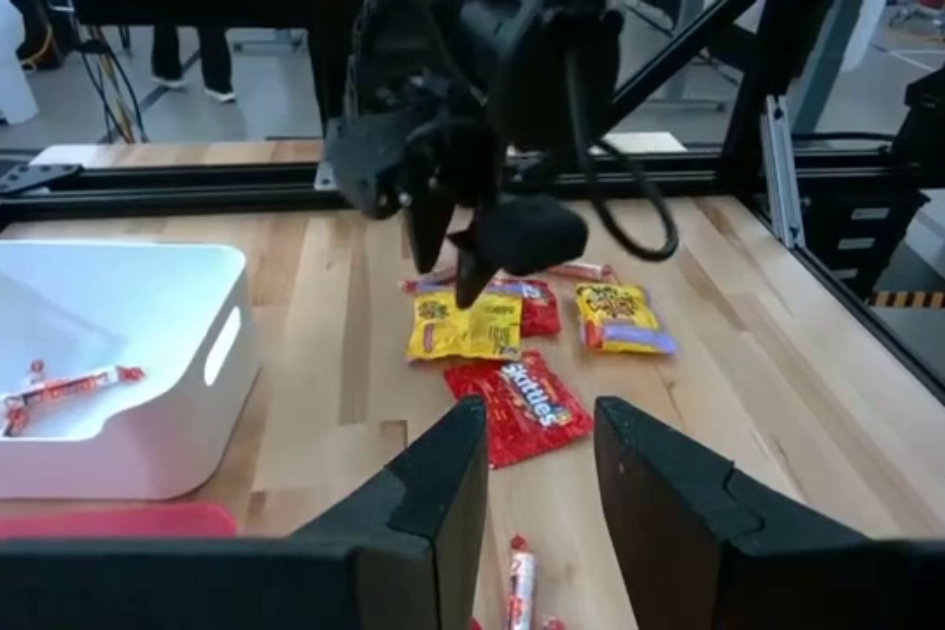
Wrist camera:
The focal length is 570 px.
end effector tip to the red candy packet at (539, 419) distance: 252 mm
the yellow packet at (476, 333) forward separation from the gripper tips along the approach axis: 281 mm
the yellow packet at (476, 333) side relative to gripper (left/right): Left
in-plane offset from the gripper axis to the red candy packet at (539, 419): Right: 19 mm and down: 124 mm
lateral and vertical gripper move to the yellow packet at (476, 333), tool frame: Left: 22 mm and down: 92 mm
